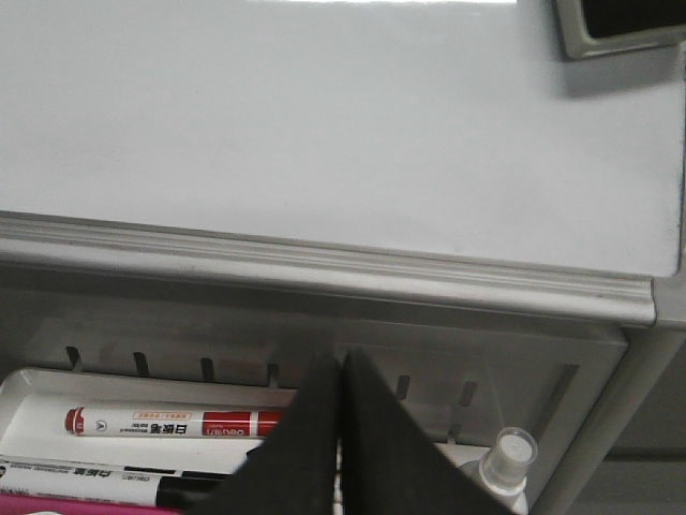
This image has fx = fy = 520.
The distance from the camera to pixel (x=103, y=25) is 212mm.
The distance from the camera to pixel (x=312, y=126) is 210mm.
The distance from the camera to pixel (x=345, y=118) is 210mm.
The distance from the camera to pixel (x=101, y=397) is 321mm.
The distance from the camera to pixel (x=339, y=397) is 92mm.
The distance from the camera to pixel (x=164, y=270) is 203mm.
